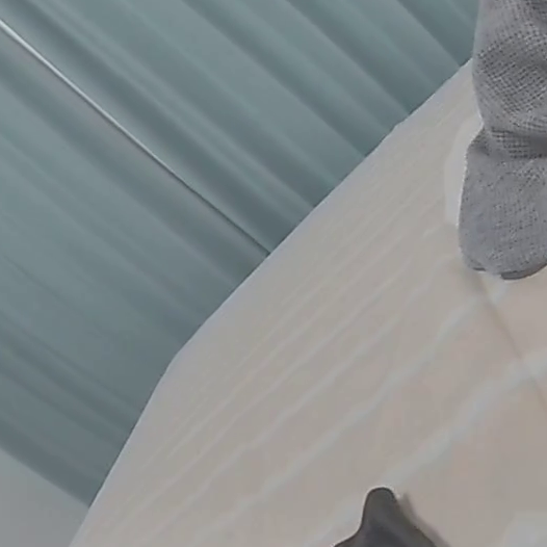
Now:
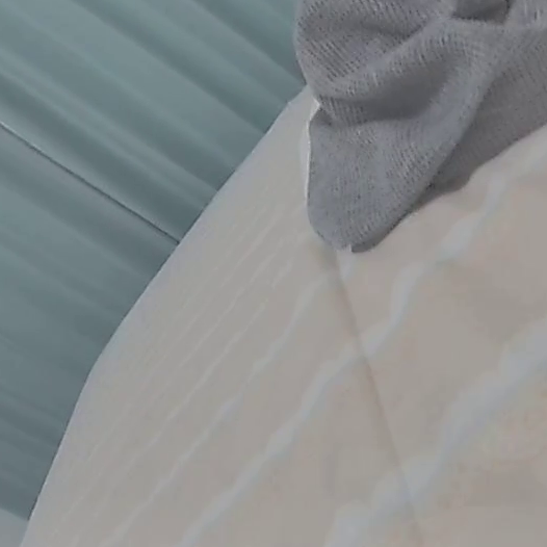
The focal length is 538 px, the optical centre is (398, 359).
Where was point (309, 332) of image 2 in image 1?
[460, 349]
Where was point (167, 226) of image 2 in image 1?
[259, 235]
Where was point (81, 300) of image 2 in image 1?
[166, 296]
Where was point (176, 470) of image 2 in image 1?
[297, 468]
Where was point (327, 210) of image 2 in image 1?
[484, 236]
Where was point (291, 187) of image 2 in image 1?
[416, 210]
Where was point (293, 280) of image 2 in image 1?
[434, 298]
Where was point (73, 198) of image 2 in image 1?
[171, 197]
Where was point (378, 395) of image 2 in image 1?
out of view
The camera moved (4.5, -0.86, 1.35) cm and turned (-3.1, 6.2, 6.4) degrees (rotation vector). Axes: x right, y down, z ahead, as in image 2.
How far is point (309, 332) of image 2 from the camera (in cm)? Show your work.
Match in image 1: (460, 349)
Lens distortion: small
With the camera's turn undone = (460, 349) rotated by (3.1, -6.2, -6.4) degrees = (399, 316)
Parallax in x = 399 - 309 = 90 px
Pixels from centre = 399 - 398 = 1 px
Depth = (focal length * move right - pixels from centre * move ahead) / parallax = (538 * 4.5 - 1 * 1.35) / 90 = (2421 - 1.35) / 90 = 2419.65 / 90 = 26.9 cm
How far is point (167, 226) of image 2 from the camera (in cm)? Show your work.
Match in image 1: (259, 235)
Lens distortion: too large to triangulate
Estimated depth ≈ 141.3 cm
